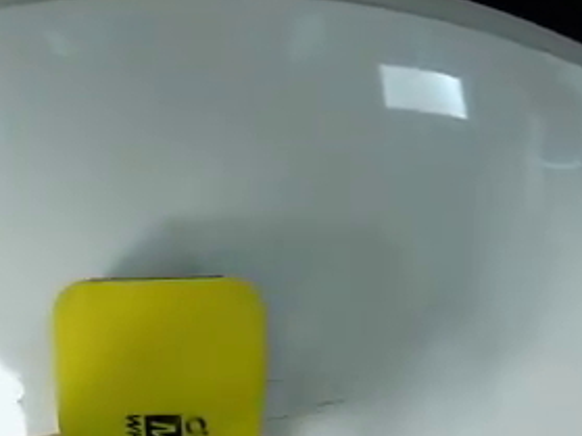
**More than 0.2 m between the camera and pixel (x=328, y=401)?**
no

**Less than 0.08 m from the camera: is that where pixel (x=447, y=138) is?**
no

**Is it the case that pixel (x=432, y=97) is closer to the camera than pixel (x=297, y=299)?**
no

